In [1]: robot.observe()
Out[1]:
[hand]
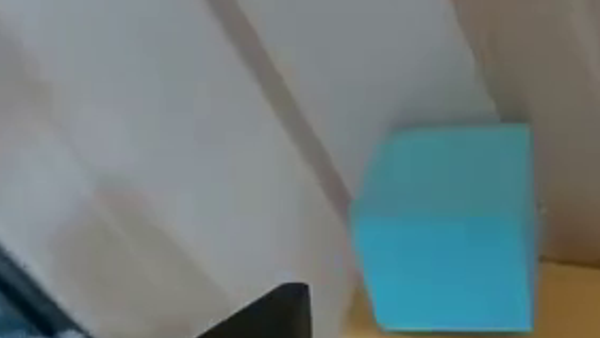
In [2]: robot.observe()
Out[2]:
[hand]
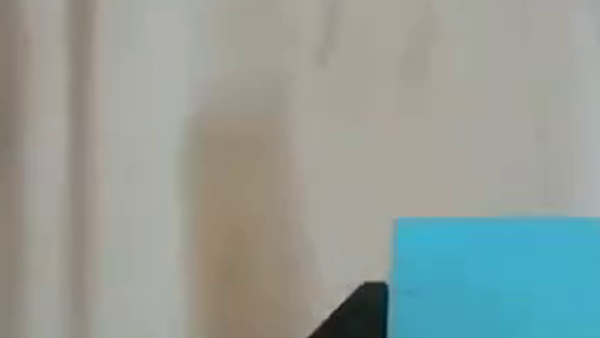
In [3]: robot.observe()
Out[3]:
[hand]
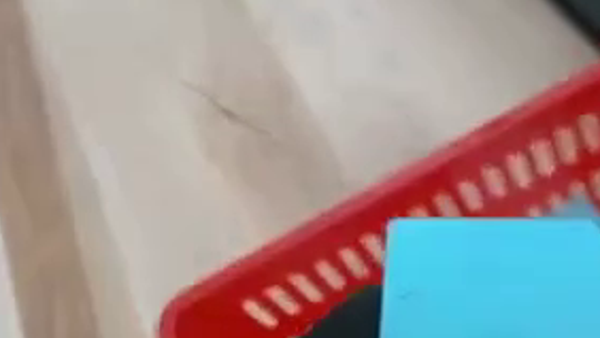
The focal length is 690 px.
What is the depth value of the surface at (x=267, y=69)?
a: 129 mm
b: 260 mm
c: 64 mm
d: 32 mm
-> b: 260 mm
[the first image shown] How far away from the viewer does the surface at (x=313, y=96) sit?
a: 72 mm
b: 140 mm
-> b: 140 mm
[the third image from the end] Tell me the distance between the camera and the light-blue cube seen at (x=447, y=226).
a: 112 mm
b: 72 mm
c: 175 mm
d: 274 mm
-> a: 112 mm
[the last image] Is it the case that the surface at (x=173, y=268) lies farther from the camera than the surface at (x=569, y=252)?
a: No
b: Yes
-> b: Yes
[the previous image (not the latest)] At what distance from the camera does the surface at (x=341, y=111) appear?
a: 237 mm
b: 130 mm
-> a: 237 mm
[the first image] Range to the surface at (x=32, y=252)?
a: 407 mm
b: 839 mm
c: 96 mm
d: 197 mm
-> d: 197 mm
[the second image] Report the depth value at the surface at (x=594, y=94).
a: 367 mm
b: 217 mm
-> b: 217 mm
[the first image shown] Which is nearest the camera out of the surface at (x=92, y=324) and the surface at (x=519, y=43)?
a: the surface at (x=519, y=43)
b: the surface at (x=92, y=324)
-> a: the surface at (x=519, y=43)
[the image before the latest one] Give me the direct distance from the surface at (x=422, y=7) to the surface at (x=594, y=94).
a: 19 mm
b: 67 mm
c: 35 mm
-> b: 67 mm
